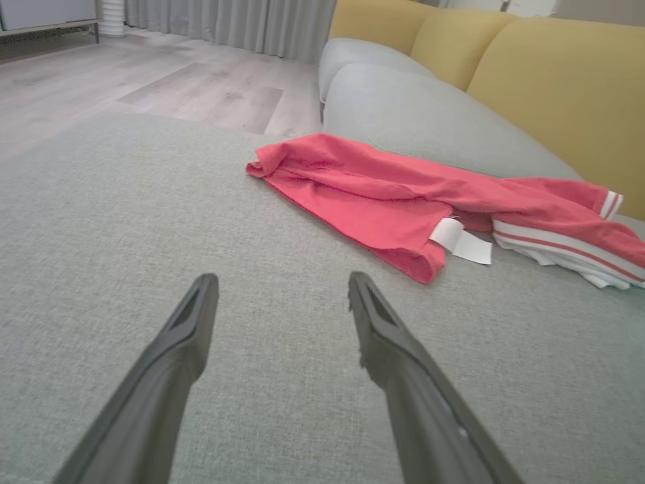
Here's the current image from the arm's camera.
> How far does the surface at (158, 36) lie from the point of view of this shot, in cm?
about 301 cm
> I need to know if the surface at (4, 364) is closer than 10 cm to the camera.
no
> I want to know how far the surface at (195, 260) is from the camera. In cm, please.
about 23 cm
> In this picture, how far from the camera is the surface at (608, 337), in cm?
about 28 cm
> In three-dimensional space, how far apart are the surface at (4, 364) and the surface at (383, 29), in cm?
about 296 cm
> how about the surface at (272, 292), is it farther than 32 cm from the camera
no
